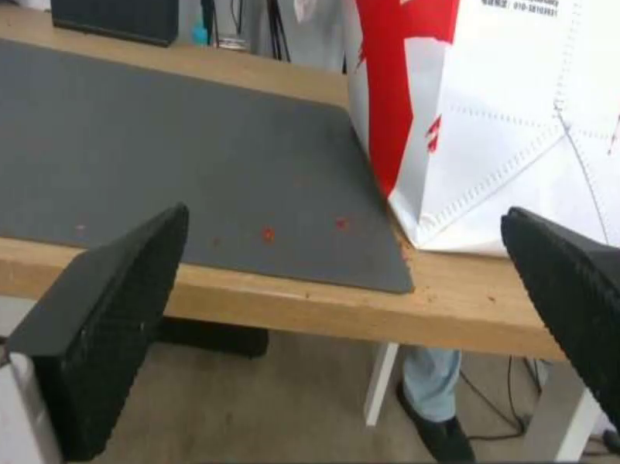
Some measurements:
1. What's the distance between the point at [616, 363] and the point at [138, 206] in cm?
Approx. 28.9cm.
2. What's the distance between the point at [468, 413] and the point at [494, 390] in cm?
Approx. 17.7cm.
3. What's the distance between the point at [601, 312] and the point at [592, 125] in cm?
Approx. 26.9cm.
